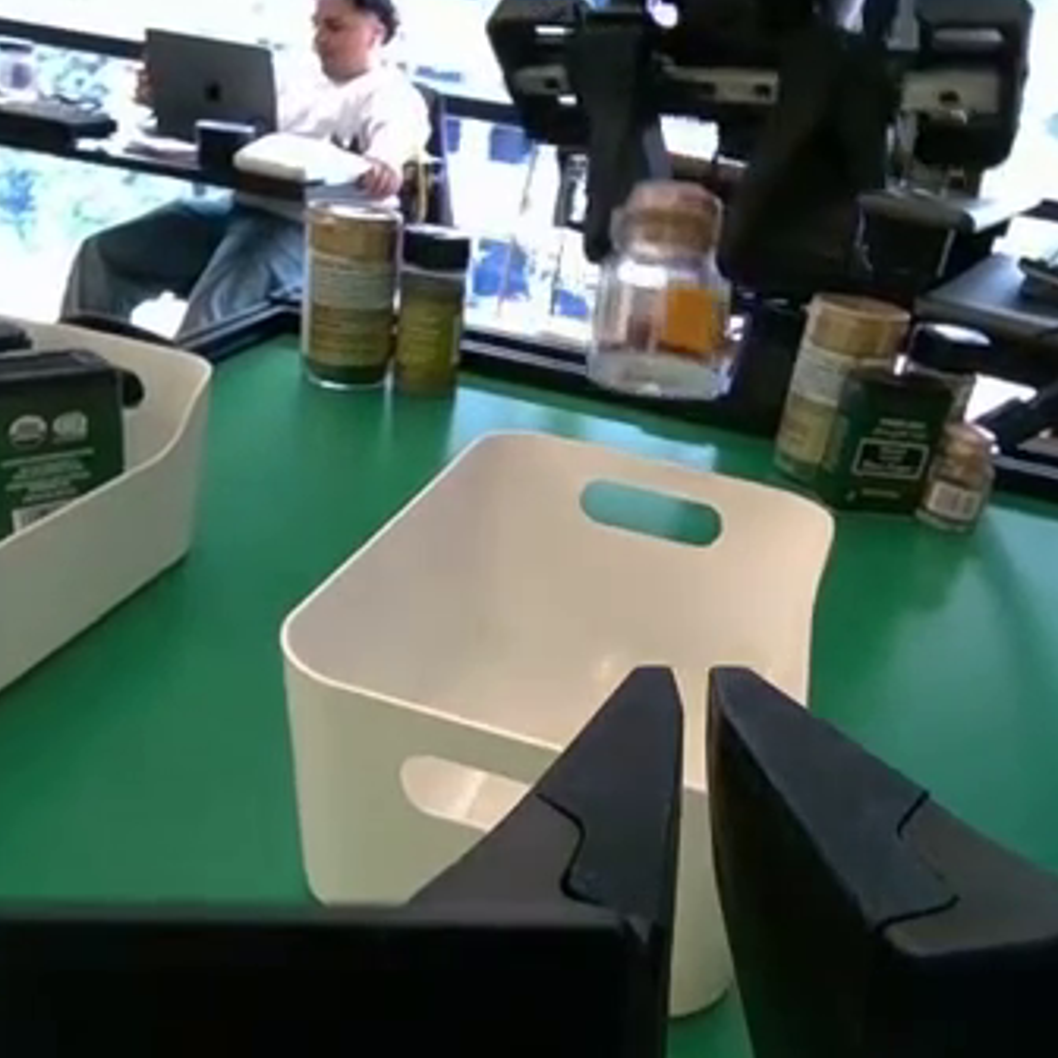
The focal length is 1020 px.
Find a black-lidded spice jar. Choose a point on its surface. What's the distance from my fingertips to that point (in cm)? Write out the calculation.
Where the fingertips would meet: pixel (663, 718), depth ≈ 11.0 cm
Black-lidded spice jar: pixel (429, 244), depth ≈ 65.4 cm
Ahead = object depth - fingertip depth = 65.4 - 11.0 = 54.4 cm
Right of the fingertips ≈ -9.9 cm
Down from the fingertips ≈ -20.9 cm
Straight-line distance = √(ahead² + right² + down²) = √(54.4² + (-9.9)² + (-20.9)²) = 59.1 cm
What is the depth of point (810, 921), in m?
0.068
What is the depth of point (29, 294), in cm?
303.5
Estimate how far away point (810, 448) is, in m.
0.626
